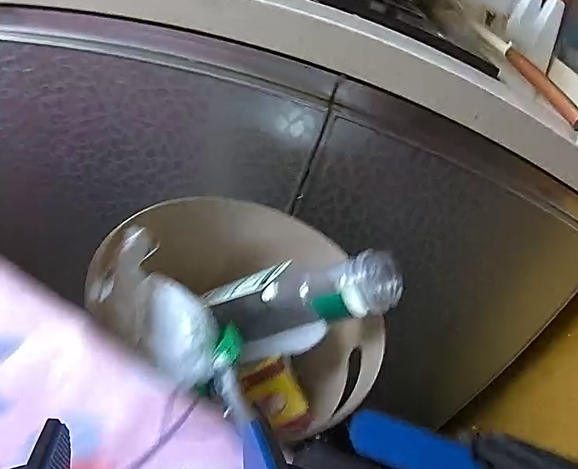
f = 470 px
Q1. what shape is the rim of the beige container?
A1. round

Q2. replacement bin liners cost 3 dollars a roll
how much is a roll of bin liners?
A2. 3 dollars

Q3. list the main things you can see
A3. beige bin, clear plastic bottle, dark cabinets, countertop, pink patterned surface

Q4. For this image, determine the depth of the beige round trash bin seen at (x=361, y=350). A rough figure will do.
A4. Roughly 36 centimeters from the viewpoint.

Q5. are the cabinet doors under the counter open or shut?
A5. The dark cabinet doors are shut.

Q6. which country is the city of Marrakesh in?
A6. Marrakesh is in Morocco.

